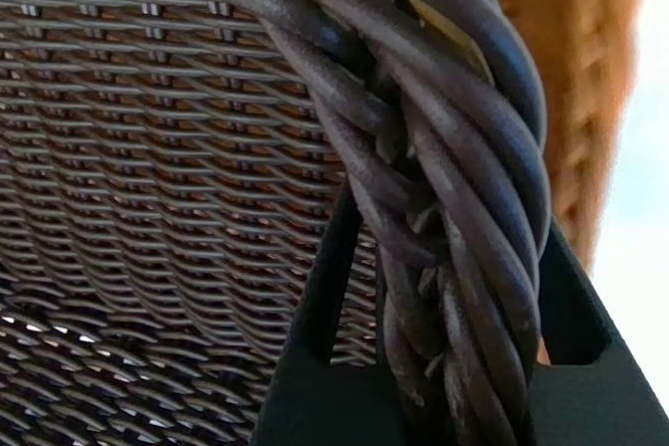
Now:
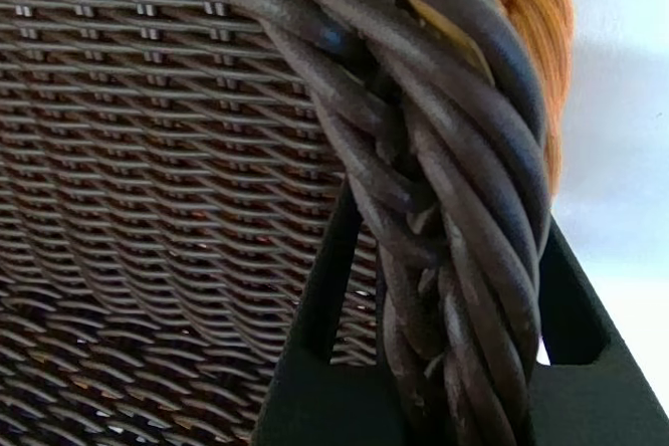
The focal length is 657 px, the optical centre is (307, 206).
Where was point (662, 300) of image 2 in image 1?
out of view
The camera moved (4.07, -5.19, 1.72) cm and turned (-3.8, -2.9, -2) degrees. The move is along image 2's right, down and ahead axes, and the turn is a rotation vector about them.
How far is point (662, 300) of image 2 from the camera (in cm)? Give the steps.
Same point in image 1: out of view, so can't triangulate
Depth ~ 33.5 cm
